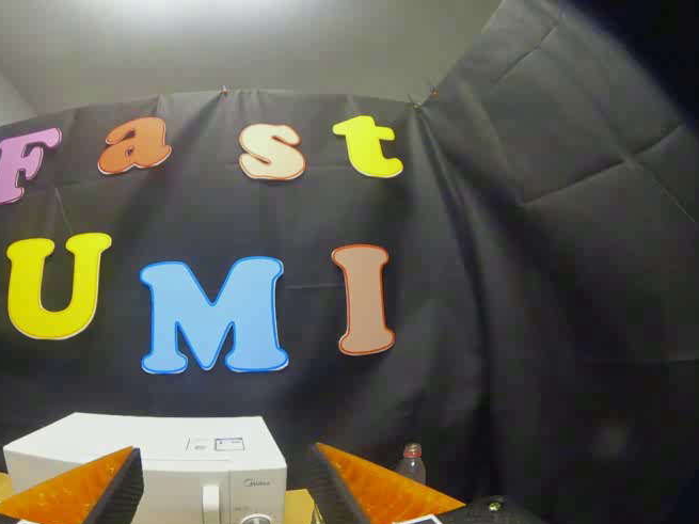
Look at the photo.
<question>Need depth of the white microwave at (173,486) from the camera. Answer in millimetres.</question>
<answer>281 millimetres</answer>
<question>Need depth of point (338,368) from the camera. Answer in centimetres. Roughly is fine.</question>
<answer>76 centimetres</answer>
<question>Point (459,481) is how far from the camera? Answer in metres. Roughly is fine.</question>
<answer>0.71 metres</answer>
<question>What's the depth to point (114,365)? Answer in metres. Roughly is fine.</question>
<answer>0.62 metres</answer>
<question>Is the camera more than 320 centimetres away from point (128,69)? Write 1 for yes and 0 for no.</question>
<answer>0</answer>
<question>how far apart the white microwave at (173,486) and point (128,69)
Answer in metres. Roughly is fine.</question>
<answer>2.60 metres</answer>
